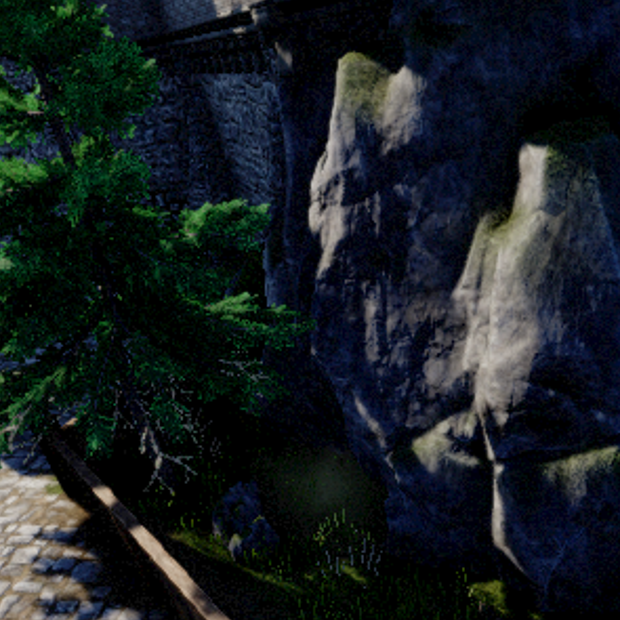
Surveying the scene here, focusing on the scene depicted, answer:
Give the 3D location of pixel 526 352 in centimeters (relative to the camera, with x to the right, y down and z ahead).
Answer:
(302, 58, 900)

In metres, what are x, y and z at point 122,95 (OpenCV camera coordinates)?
(-2.52, -2.96, 9.64)

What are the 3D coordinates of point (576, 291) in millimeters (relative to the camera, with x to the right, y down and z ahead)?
(3582, -249, 8642)

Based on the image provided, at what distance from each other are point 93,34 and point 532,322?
25.5ft

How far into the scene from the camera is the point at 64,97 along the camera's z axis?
30.2 ft

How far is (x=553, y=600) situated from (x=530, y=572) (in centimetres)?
46

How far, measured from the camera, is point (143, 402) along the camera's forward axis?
42.3ft

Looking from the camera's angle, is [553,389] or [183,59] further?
[183,59]

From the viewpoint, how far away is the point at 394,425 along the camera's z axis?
35.3ft

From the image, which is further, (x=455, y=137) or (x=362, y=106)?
(x=362, y=106)

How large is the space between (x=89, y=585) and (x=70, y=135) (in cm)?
1884

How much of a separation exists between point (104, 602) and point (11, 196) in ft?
18.5

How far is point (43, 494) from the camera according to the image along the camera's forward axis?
11640 mm

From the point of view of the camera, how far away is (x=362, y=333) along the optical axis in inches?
440

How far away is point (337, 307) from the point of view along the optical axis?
449 inches

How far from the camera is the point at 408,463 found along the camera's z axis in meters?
10.5

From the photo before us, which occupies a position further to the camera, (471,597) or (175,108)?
(175,108)

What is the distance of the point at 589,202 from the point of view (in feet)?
28.2

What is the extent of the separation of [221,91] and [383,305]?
11.7 metres

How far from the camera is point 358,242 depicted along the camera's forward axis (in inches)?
436

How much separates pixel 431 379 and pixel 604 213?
357 centimetres

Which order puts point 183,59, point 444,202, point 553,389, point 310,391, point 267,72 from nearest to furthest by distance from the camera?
point 553,389 → point 444,202 → point 310,391 → point 267,72 → point 183,59

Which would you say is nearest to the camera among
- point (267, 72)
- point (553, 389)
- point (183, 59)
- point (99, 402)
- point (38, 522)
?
point (553, 389)
